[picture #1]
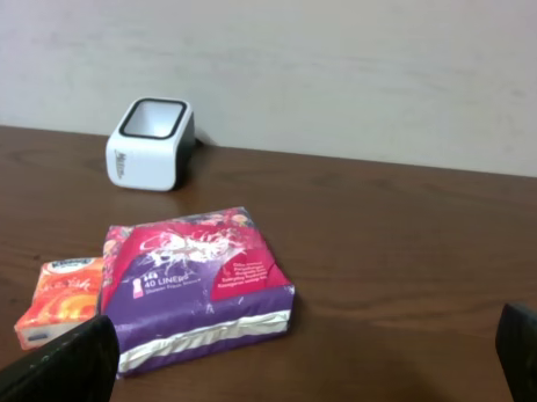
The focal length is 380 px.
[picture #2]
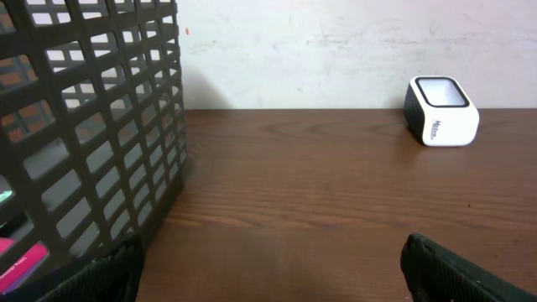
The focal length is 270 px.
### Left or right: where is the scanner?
right

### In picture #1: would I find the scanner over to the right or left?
left

